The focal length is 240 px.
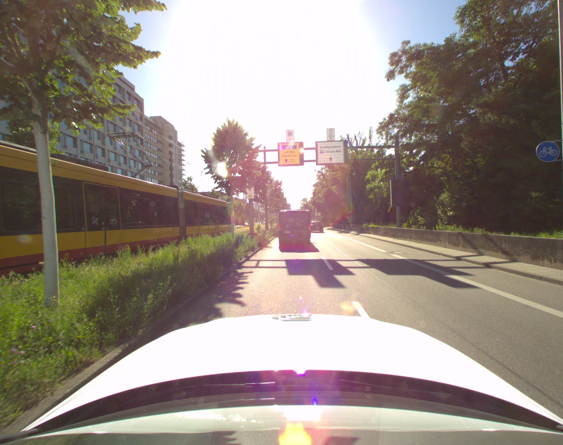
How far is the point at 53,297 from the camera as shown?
357 centimetres

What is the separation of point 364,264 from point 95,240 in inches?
353

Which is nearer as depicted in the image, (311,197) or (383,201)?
(383,201)

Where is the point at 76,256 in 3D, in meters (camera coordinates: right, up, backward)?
(-6.23, -1.02, -7.64)

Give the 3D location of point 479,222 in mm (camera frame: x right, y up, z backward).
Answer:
(9295, 0, -11178)

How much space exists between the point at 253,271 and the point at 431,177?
16.6 meters

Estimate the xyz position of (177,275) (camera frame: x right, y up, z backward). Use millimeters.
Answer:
(-2077, -1038, -4951)

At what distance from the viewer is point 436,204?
13.5 meters

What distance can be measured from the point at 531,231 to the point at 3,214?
619 inches

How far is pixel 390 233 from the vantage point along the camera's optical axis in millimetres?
18480

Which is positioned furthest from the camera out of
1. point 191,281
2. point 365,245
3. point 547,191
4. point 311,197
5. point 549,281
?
point 311,197

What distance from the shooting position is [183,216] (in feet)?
46.8

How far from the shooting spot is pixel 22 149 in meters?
7.03

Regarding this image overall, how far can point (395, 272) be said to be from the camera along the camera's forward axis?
6759 mm

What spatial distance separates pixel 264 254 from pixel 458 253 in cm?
802

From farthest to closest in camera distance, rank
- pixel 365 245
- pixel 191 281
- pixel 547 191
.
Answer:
1. pixel 365 245
2. pixel 547 191
3. pixel 191 281

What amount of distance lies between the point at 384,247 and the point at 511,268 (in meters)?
6.08

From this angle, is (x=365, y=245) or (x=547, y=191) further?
(x=365, y=245)

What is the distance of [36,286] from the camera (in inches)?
191

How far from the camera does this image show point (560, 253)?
6.36m

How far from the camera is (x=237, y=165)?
12715mm

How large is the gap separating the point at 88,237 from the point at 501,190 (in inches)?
621

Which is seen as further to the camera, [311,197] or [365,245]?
[311,197]
